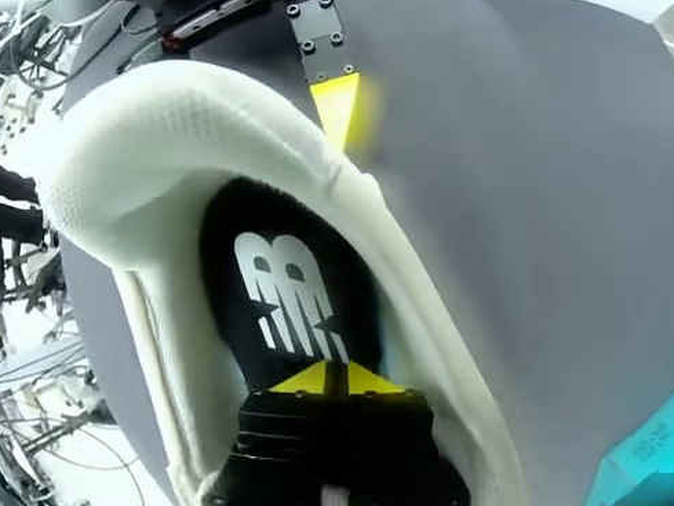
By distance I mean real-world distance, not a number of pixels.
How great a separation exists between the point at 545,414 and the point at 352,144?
19.9 centimetres

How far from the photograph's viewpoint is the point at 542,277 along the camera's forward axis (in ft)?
0.417

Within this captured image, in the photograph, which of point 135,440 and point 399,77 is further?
point 135,440

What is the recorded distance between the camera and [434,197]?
0.133 meters

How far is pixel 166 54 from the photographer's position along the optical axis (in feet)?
0.335

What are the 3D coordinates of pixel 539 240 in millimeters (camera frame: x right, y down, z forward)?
(107, -7, 127)

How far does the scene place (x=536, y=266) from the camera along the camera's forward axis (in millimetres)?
127

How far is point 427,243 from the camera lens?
0.440 ft

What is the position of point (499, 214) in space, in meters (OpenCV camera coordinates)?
(0.082, -0.020, 0.129)

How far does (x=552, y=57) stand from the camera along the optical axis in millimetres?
118

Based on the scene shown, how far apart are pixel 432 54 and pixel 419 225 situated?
100mm

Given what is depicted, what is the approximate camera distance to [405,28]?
131 millimetres

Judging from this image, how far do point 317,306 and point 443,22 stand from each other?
0.177 m

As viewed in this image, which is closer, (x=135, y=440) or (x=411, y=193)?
(x=411, y=193)

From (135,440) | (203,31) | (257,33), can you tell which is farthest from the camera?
(135,440)

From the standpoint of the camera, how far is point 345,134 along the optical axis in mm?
108

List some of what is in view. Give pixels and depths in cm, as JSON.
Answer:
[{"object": "insole", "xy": [290, 294], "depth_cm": 10.1}]

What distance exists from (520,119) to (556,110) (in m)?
0.031
